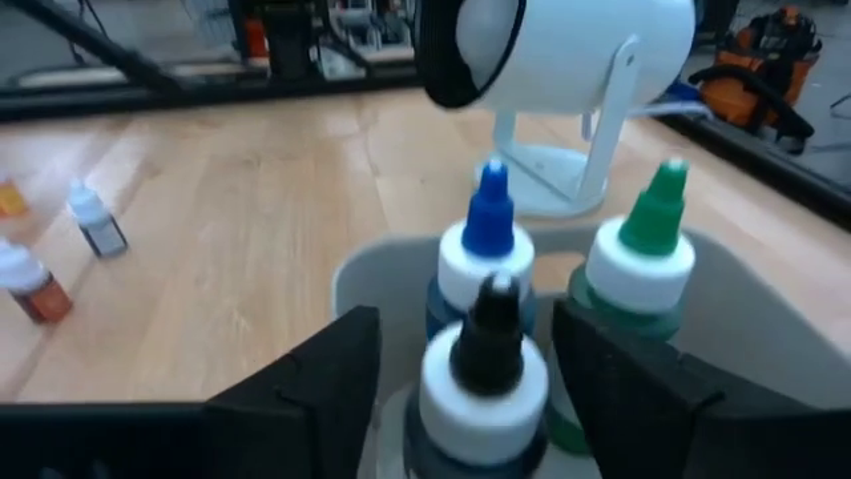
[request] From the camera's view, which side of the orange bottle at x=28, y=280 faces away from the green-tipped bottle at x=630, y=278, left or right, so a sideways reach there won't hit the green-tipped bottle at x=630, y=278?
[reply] left
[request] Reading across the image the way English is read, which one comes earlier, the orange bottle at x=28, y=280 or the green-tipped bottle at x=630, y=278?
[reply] the orange bottle
